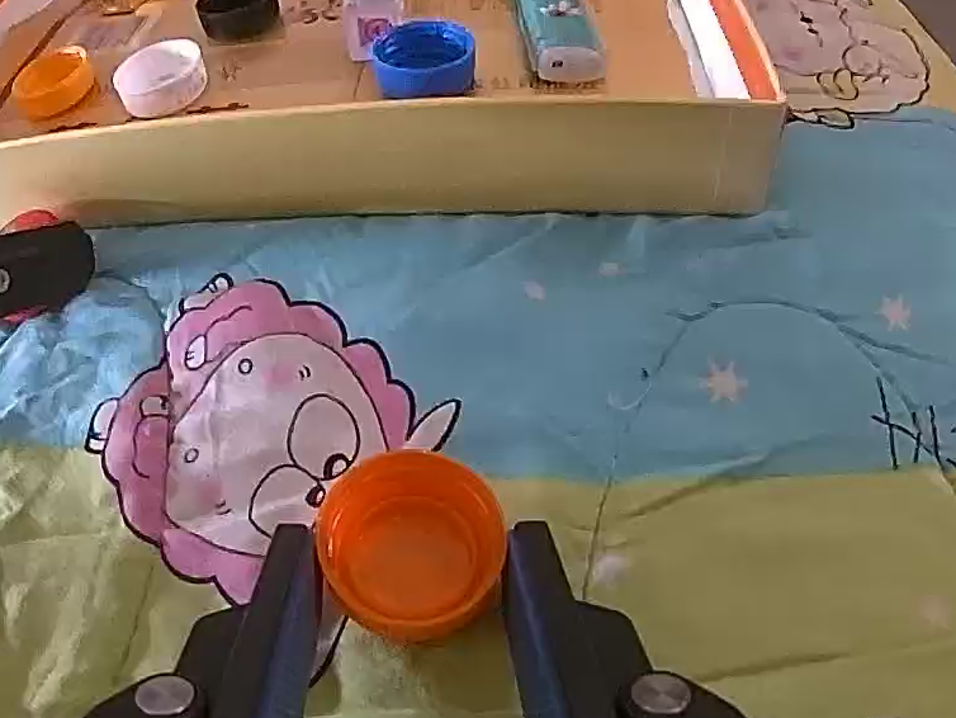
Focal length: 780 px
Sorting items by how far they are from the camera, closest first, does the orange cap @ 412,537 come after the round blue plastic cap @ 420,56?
no

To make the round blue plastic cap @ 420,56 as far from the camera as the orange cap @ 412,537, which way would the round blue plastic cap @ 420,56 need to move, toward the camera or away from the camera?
toward the camera

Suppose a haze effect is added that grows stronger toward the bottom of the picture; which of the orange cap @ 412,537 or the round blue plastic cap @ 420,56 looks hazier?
the orange cap

